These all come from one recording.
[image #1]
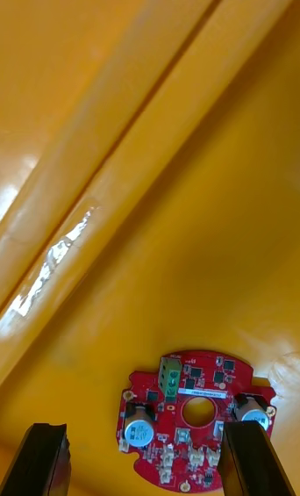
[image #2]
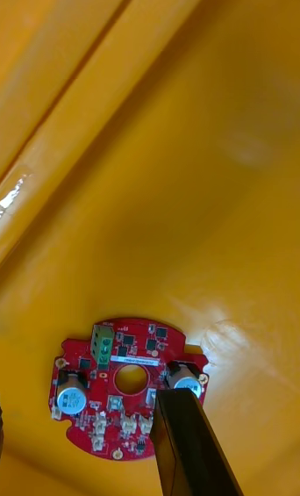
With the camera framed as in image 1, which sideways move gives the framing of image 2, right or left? Right.
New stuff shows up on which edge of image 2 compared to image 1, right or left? Right.
